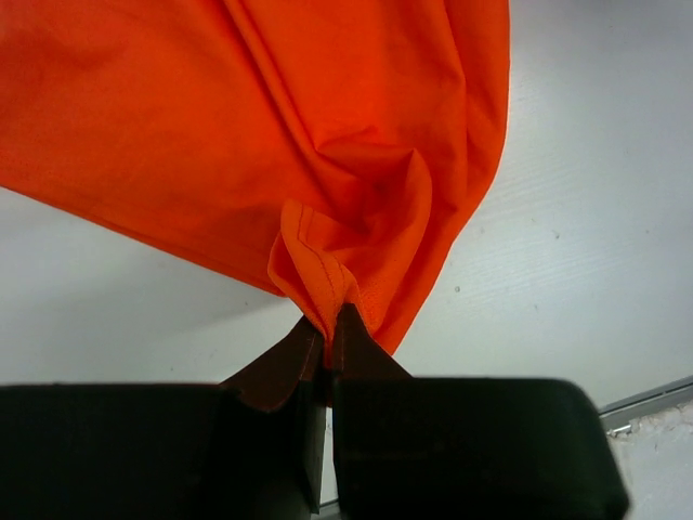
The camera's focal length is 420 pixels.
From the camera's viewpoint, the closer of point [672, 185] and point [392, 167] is point [392, 167].
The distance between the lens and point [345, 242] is 0.25 m.
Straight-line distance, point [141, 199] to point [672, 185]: 0.38 m.
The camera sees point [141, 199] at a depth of 0.26 m.
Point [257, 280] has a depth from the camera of 0.29 m.
